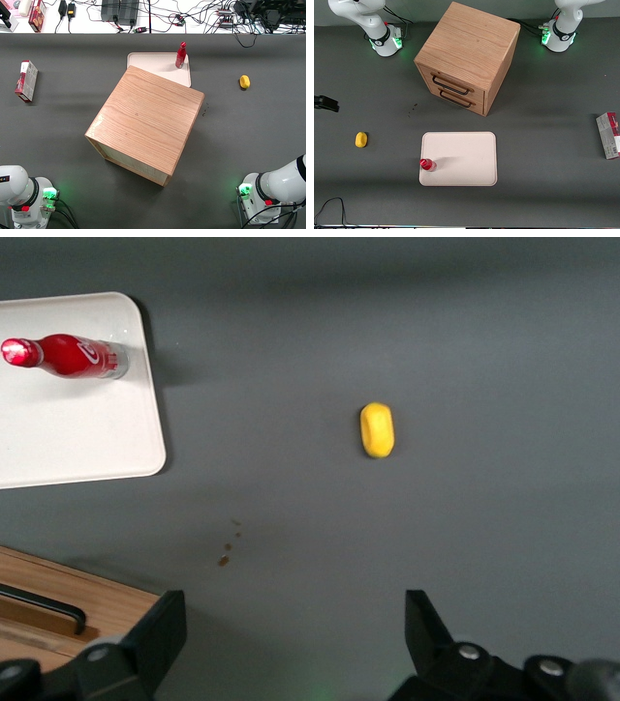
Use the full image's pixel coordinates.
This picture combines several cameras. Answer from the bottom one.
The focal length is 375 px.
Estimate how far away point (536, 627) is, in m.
0.67
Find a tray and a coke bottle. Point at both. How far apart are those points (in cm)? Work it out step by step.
Tray: at (77, 430), depth ≈ 56.6 cm
Coke bottle: at (67, 355), depth ≈ 41.9 cm
Gap in the image plane ≈ 10.8 cm
Depth gap = 56.6 − 41.9 = 14.7 cm
Distance = √(gap in the image plane² + depth gap²) = √(10.8² + 14.7²) = 18.2 cm
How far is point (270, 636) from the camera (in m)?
0.66
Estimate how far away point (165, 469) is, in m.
0.58
